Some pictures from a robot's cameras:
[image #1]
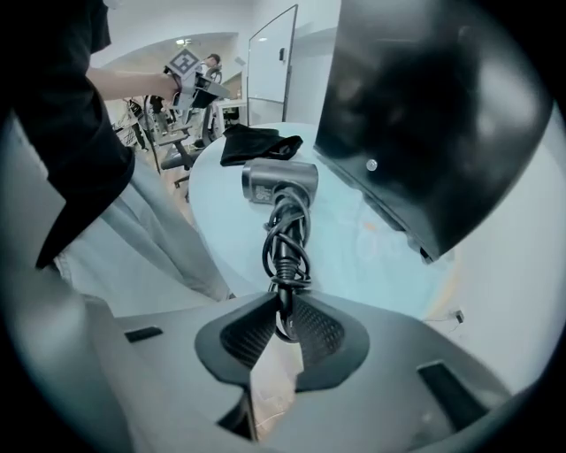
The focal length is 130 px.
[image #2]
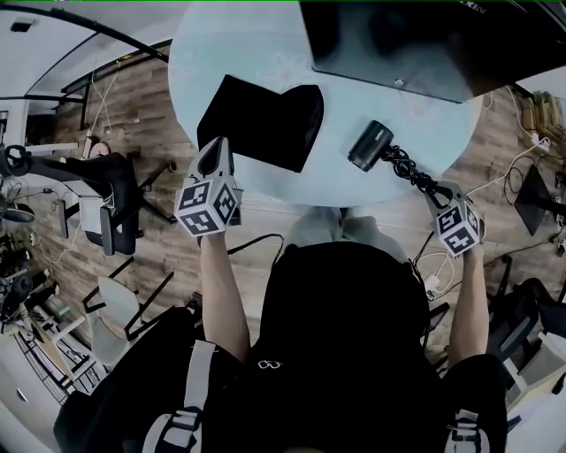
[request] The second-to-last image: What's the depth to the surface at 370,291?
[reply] approximately 5.7 inches
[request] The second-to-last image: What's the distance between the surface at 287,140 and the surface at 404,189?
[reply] approximately 11.8 inches
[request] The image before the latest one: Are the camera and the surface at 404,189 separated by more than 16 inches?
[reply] no
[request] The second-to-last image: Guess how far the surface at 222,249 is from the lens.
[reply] approximately 6.6 inches
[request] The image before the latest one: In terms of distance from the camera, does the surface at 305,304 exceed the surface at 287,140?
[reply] no
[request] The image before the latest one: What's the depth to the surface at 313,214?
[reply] approximately 8.9 inches
